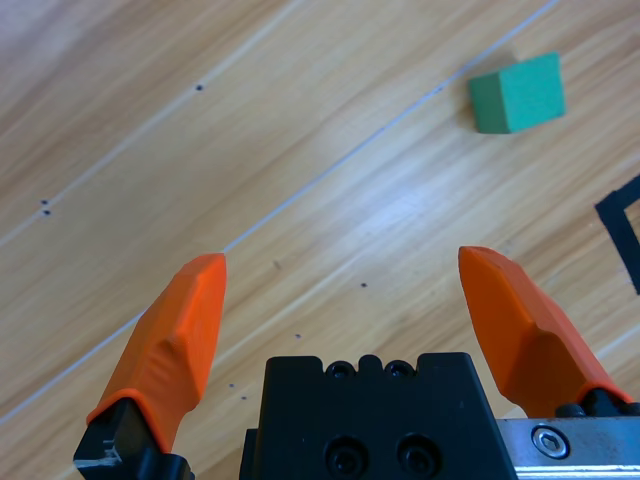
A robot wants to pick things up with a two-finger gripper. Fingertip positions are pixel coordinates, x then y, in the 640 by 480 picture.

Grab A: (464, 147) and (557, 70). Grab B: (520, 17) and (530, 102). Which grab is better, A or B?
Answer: A

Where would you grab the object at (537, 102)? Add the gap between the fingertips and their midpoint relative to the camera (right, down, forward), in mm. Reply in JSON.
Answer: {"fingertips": [[508, 49], [521, 135]], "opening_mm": 59, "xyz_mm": [139, -106, 275]}

